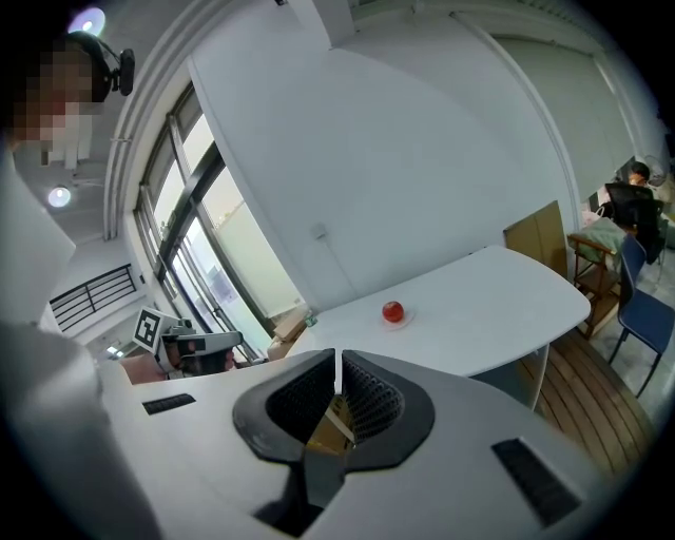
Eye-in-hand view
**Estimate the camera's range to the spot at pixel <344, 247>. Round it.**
roughly 91 centimetres

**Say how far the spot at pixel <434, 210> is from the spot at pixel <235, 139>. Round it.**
roughly 140 centimetres

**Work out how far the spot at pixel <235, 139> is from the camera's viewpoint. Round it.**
roughly 83 centimetres

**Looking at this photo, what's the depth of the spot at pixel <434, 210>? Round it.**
roughly 75 centimetres

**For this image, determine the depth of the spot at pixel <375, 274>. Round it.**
roughly 92 centimetres

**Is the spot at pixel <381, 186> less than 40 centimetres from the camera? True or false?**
false

